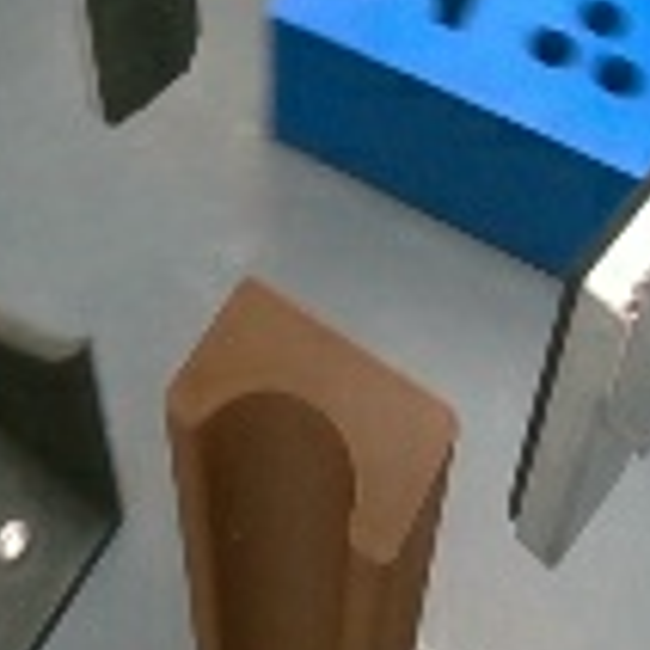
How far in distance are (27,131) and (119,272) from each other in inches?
3.10

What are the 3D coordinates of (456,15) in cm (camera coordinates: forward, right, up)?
(42.1, 5.6, 9.8)

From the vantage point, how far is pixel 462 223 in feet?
1.32

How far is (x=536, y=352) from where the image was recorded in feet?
1.23

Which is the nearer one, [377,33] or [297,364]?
[297,364]

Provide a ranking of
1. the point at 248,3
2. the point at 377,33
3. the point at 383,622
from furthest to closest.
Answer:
the point at 248,3 > the point at 377,33 > the point at 383,622

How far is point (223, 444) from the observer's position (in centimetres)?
17.9

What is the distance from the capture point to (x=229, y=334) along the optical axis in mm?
179

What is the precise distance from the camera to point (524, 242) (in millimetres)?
392

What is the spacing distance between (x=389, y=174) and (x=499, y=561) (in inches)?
5.37

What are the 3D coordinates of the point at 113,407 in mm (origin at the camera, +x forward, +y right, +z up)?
(354, -79, -24)

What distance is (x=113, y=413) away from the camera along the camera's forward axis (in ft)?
1.16

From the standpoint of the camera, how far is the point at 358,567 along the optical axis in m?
0.16

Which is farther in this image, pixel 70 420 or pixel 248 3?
pixel 248 3

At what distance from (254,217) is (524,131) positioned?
113 mm

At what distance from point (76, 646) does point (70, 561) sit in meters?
0.02

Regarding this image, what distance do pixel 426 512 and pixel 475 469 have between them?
0.18 meters

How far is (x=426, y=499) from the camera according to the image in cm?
16.4

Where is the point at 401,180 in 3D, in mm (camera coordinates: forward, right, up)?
(405, 32, 44)

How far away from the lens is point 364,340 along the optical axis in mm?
374

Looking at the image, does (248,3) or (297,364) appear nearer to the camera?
(297,364)

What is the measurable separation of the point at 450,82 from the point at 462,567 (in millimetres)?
138

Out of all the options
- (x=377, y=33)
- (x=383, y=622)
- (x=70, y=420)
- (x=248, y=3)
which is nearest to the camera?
(x=383, y=622)
